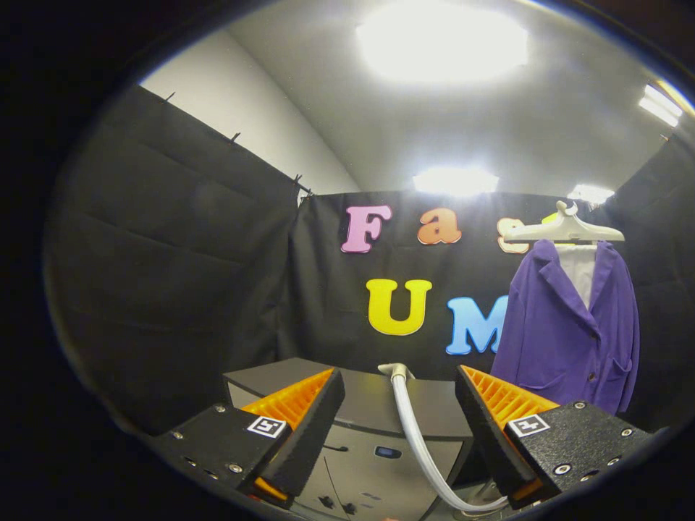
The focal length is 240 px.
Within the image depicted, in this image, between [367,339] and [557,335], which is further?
[367,339]

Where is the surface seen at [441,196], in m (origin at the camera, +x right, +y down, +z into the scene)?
(0.516, -0.424, 1.219)

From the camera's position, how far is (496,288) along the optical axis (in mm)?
922

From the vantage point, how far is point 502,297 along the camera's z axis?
0.895 metres

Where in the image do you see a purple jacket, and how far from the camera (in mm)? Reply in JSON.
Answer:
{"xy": [570, 333], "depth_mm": 309}

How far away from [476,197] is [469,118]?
4.084 ft

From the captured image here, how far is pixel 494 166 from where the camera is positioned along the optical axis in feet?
7.390

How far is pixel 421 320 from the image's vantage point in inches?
39.12

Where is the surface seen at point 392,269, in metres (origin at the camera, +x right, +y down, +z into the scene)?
(0.213, 0.050, 1.126)

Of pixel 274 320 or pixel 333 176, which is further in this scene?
pixel 333 176

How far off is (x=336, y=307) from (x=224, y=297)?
522 mm

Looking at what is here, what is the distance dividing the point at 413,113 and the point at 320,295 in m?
1.877

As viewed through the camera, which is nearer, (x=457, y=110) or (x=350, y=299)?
(x=350, y=299)

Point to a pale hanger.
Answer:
(565, 231)

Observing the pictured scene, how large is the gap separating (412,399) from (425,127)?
7.755 feet

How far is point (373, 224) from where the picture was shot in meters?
1.240

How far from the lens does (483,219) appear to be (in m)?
1.078

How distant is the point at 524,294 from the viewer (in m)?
0.413

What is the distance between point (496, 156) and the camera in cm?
206.8
